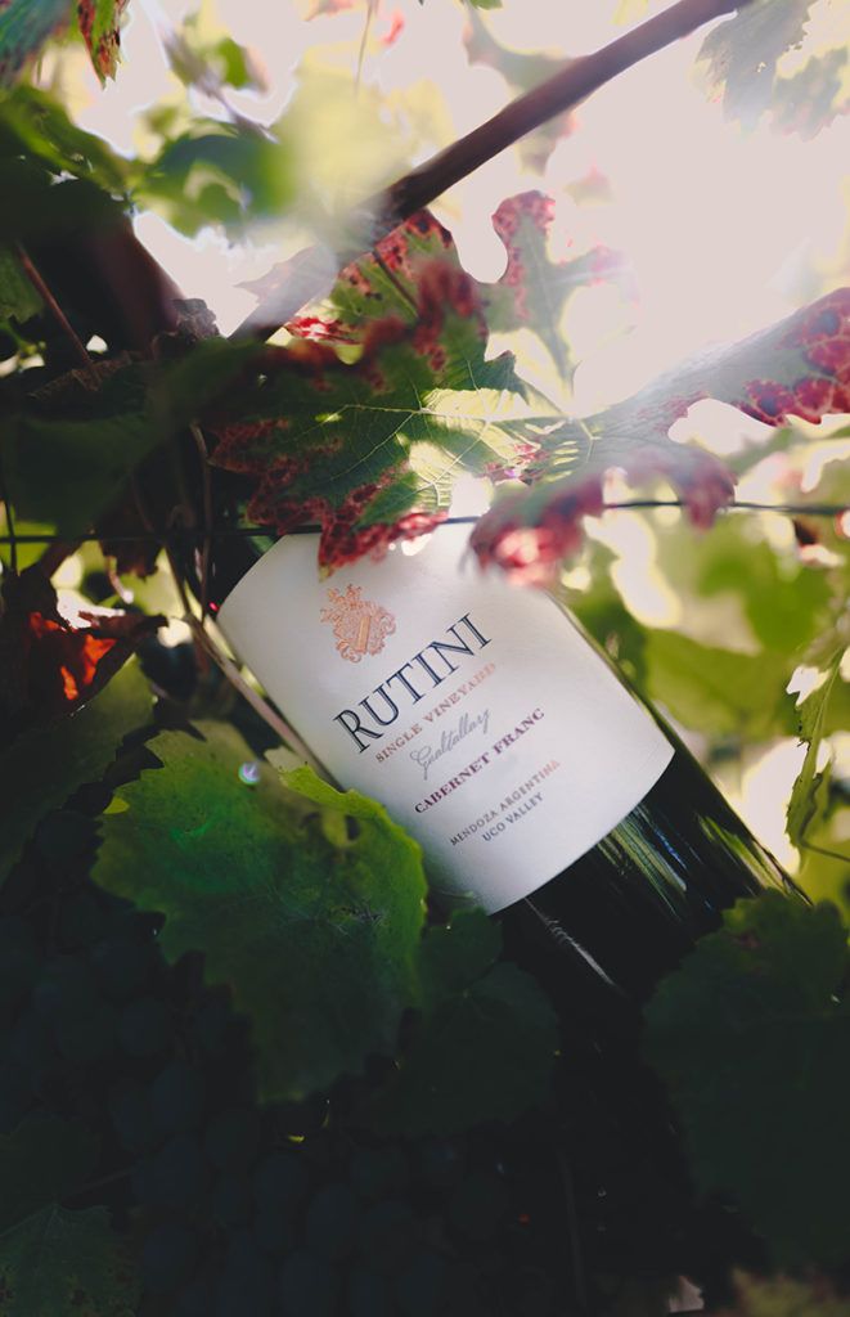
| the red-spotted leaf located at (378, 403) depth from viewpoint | 40.6 centimetres. |
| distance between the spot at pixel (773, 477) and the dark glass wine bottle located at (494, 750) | 18.8 centimetres. |
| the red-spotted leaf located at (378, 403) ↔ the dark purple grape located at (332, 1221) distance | 22.0 centimetres. |
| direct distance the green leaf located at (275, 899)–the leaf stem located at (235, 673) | 8.8 centimetres. |
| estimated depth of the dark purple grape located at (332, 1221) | 38.2 centimetres. |
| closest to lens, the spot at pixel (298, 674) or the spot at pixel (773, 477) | The spot at pixel (298, 674). |
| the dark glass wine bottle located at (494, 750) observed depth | 42.6 centimetres. |
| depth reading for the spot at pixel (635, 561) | 56.6 centimetres. |
